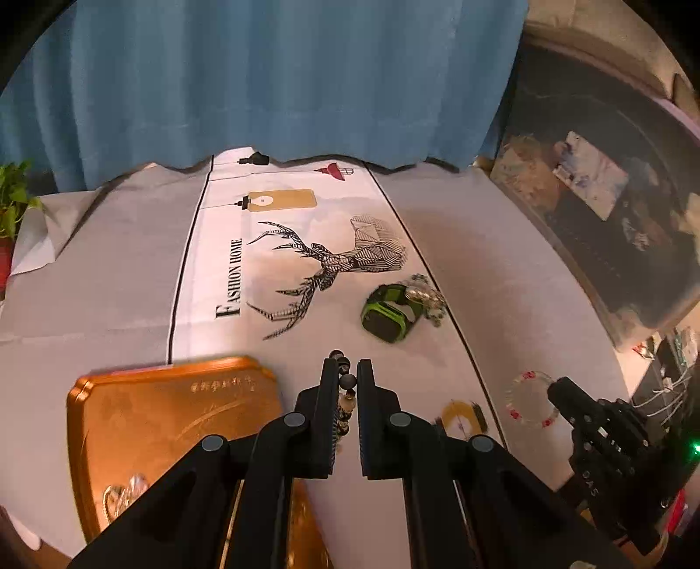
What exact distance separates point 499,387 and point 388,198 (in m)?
0.358

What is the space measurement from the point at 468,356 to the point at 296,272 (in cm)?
22.8

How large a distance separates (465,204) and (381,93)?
277 millimetres

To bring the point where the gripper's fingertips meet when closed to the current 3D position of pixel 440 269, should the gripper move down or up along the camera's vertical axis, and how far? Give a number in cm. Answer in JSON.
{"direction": "up", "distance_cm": 7.4}

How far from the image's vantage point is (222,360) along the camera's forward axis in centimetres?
23.0

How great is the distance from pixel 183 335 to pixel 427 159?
0.656m

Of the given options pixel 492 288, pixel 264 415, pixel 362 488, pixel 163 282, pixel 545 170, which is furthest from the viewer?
pixel 545 170

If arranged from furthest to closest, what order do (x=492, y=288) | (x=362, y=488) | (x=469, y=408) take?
(x=492, y=288) → (x=469, y=408) → (x=362, y=488)

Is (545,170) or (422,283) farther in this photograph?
(545,170)

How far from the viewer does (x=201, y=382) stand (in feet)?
0.732

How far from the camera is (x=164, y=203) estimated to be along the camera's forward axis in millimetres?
381

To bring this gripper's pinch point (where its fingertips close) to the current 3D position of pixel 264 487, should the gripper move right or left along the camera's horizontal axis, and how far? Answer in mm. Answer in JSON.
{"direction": "left", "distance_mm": 17}

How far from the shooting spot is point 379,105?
1.295 feet

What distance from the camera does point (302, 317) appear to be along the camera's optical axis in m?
0.287

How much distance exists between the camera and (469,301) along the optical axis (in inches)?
13.18

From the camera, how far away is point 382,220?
0.413 m

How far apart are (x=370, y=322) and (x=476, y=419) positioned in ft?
0.505

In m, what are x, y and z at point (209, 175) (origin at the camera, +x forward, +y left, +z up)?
(0.445, 0.275, 0.243)

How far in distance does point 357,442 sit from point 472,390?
0.448 feet

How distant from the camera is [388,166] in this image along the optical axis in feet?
1.589

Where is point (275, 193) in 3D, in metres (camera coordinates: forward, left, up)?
(0.422, 0.123, 0.176)

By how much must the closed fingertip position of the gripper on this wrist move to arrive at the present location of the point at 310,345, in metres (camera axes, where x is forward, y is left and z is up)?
(0.137, 0.038, -0.014)

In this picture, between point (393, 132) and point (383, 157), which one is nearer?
point (393, 132)

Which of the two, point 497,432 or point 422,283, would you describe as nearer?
point 497,432

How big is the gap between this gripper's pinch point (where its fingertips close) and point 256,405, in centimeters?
13.9

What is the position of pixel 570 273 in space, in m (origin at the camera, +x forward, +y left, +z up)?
(0.424, -0.467, 0.050)

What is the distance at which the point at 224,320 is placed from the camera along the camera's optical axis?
0.884 ft
